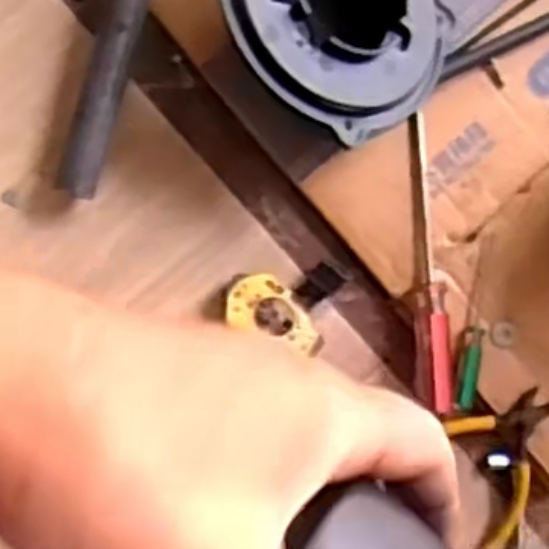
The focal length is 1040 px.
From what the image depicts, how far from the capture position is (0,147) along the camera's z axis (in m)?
0.657

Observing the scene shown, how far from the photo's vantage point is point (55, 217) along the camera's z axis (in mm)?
662

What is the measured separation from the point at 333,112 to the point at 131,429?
1.438 ft

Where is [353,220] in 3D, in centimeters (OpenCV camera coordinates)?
(5.1, -3.5, 68.5)

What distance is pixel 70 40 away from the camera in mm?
665

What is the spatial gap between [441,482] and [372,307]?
17.02 inches

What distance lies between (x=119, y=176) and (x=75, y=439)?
1.611 feet

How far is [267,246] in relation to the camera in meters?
0.681

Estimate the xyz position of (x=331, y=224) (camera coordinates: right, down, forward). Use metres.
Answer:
(0.037, -0.032, 0.686)

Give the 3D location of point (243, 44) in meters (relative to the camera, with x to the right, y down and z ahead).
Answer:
(-0.018, -0.127, 0.589)

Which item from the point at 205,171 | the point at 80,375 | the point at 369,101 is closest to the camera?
the point at 80,375

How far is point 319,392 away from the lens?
0.225 metres

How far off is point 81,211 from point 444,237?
0.236 metres

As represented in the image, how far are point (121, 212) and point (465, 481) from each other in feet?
0.962

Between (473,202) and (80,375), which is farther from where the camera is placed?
(473,202)

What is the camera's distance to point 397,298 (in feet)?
2.232

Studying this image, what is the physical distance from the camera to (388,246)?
0.681 meters

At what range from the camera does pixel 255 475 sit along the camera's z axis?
0.678 ft

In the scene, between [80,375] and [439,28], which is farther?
[439,28]

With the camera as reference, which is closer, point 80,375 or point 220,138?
point 80,375

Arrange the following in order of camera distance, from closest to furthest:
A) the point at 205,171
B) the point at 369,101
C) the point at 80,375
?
1. the point at 80,375
2. the point at 369,101
3. the point at 205,171

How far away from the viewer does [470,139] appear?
27.17 inches

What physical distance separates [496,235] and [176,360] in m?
0.510
